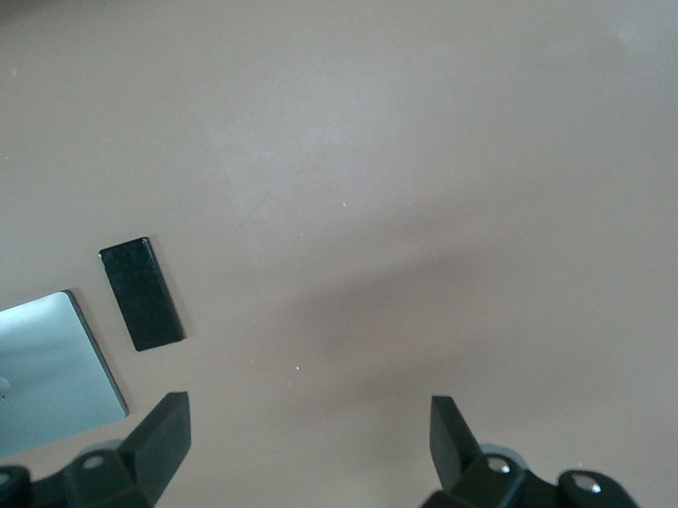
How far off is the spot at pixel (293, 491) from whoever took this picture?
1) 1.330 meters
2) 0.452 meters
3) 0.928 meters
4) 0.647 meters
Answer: 4)
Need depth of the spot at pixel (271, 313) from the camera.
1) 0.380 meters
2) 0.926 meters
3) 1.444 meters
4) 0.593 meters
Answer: 4)
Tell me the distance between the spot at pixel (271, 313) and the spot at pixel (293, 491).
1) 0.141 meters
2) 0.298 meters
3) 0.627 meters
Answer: 2)
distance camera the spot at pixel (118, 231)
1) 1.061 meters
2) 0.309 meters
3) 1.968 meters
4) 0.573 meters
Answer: 4)
